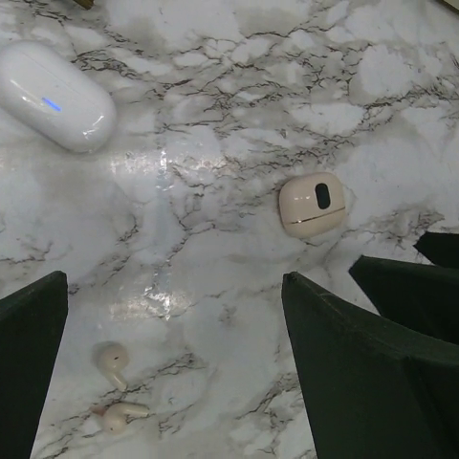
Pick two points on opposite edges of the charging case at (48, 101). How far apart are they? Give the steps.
True span ~ 3.9 cm
Endpoints: (31, 126), (74, 67)
Span in pixels = sqrt((74 - 31)**2 + (126 - 67)**2) = 73 px
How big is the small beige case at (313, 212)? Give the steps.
True span ~ 4.4 cm
Endpoints: (306, 175), (318, 234)
Span in pixels = sqrt((318 - 306)**2 + (234 - 175)**2) = 60 px
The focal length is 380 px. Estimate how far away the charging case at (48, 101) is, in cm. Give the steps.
Distance from the camera = focal length * true span / span in pixels = 380 * 3.9 / 73 = 20.3 cm
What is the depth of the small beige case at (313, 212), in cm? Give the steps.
Distance from the camera = focal length * true span / span in pixels = 380 * 4.4 / 60 = 27.9 cm
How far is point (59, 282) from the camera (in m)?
0.141
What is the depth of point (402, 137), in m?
0.332
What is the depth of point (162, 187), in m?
0.244
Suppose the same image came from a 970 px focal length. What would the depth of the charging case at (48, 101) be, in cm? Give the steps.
Distance from the camera = focal length * true span / span in pixels = 970 * 3.9 / 73 = 51.8 cm
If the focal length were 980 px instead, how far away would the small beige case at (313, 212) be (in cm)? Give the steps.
Distance from the camera = focal length * true span / span in pixels = 980 * 4.4 / 60 = 71.9 cm
